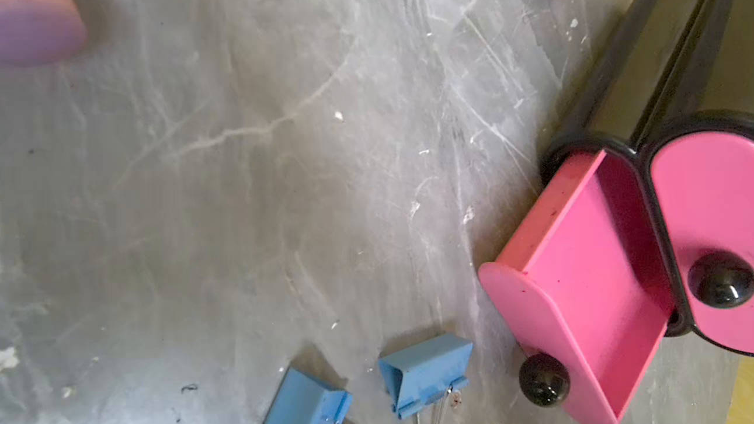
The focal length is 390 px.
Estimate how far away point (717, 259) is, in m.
0.229
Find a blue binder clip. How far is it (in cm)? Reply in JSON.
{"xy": [421, 372], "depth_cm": 19.6}
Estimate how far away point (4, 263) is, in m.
0.116
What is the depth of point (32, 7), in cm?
8.8
